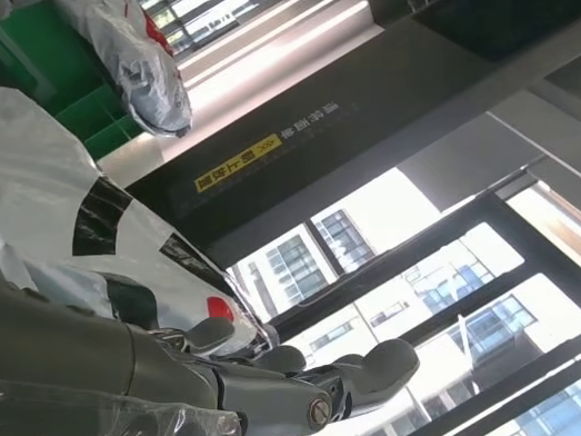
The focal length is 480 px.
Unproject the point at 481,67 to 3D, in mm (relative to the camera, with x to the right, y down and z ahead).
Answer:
(163, -129, 413)

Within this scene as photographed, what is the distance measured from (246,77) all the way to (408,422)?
3.13m

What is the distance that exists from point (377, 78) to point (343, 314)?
3122 mm

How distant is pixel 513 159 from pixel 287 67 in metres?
2.16

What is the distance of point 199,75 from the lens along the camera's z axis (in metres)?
4.41

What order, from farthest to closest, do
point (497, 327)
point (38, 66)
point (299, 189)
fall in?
point (497, 327) → point (38, 66) → point (299, 189)

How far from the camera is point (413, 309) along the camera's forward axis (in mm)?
3229

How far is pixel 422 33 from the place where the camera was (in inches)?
18.47

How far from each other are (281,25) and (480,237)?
2.64m

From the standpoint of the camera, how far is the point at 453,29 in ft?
1.50

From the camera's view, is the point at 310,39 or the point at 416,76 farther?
the point at 310,39

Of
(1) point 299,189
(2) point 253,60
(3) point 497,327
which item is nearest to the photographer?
(1) point 299,189

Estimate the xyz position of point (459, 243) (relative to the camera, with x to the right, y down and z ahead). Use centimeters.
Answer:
(117.7, 17.5, 332.9)

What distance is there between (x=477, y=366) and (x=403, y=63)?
2.81 m

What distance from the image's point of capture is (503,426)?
103.08 inches

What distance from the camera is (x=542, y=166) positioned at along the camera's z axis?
310.1cm

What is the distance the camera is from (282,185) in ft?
1.37

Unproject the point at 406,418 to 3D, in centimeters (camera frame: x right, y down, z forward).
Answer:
(70.5, 122.3, 286.8)

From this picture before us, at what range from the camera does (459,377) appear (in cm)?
286.4

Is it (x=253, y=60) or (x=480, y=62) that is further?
(x=253, y=60)

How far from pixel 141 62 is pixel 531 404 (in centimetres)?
284.3

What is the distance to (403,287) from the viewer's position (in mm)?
3348
